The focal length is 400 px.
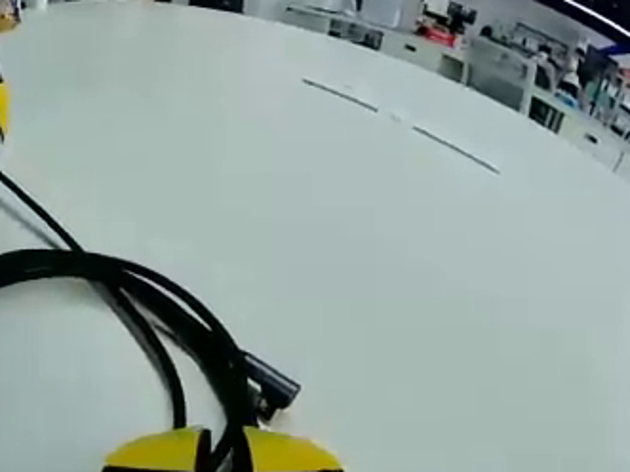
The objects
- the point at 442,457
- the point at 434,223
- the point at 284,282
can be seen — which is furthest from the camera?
the point at 434,223

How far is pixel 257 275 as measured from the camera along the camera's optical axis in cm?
19.8

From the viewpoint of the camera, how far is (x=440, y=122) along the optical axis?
54.1cm

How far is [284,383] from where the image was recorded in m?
0.136

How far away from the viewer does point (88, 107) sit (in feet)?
1.095

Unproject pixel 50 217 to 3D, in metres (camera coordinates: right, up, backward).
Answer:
(-0.139, 0.011, -0.180)

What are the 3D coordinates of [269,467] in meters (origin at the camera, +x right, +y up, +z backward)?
(-0.008, -0.055, -0.085)

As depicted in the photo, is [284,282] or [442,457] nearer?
[442,457]

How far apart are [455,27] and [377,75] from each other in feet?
22.141

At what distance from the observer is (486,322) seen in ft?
0.701

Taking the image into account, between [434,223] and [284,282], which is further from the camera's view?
[434,223]

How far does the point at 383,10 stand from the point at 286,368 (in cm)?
261.3

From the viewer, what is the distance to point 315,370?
0.160m

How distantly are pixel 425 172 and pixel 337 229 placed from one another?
0.524 ft

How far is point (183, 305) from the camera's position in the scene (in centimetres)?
16.5

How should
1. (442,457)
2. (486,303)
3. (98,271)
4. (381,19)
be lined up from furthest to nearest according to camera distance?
(381,19), (486,303), (98,271), (442,457)

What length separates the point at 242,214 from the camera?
0.785 feet

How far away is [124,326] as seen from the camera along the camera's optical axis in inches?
5.93

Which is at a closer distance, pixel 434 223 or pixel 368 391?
pixel 368 391

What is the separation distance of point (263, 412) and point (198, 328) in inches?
1.70

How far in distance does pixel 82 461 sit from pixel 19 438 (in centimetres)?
2.5

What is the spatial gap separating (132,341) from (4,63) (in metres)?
0.600

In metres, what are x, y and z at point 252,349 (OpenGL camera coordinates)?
(-0.025, -0.047, -0.161)
